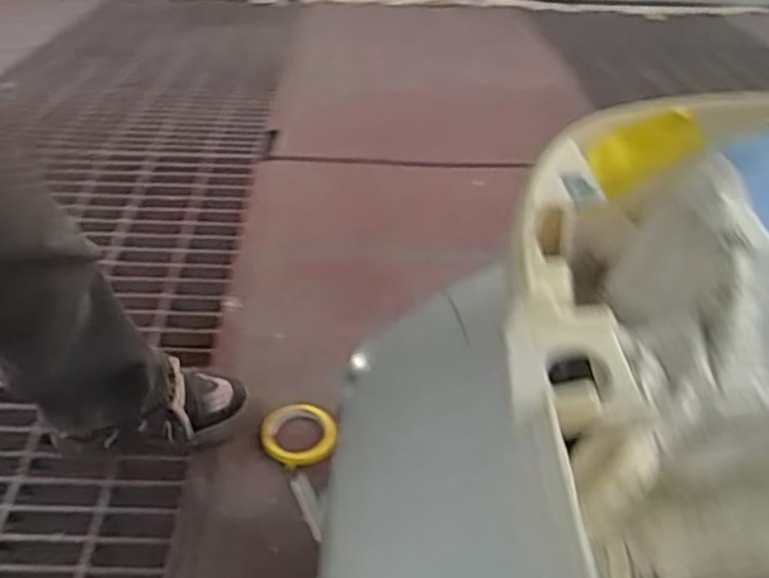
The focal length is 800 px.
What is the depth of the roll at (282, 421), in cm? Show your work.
Edge pixels: (259, 435), (337, 435)
Physical size ≈ 10.5 cm
Size in pixels = 337 - 259 = 78 px
Distance = focal length * physical size / size in pixels = 800 * 10.5 / 78 = 107.7 cm
